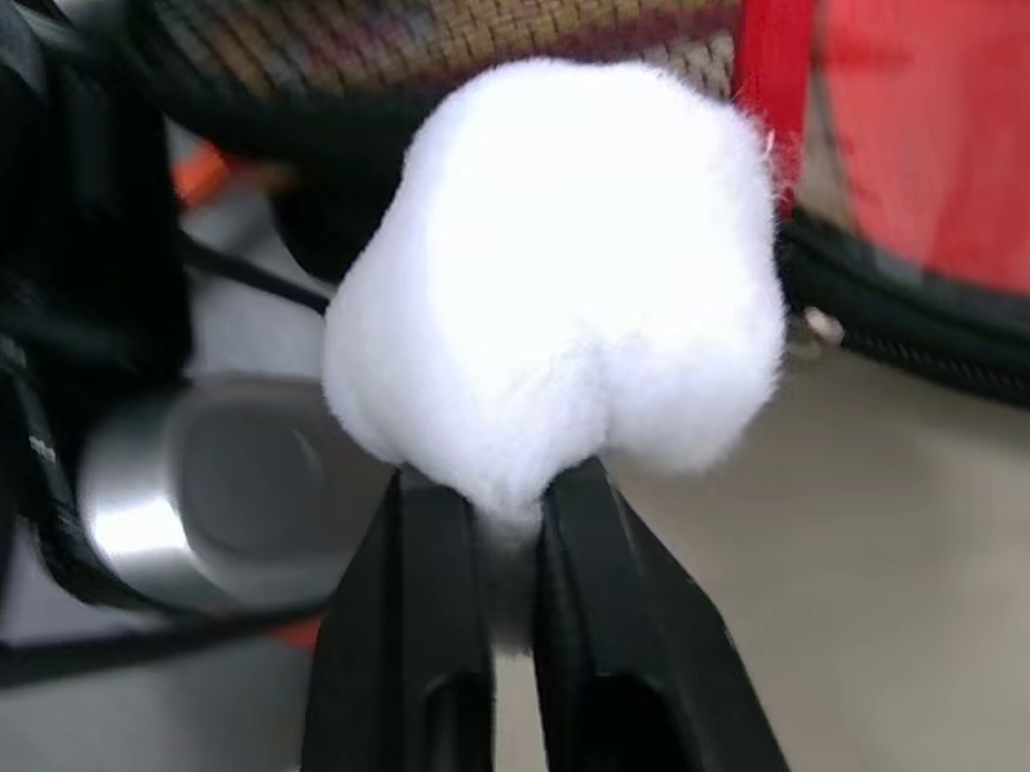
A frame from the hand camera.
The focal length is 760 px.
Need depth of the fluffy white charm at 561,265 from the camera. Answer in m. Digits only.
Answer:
0.076
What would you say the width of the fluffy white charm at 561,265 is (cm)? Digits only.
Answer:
4.8
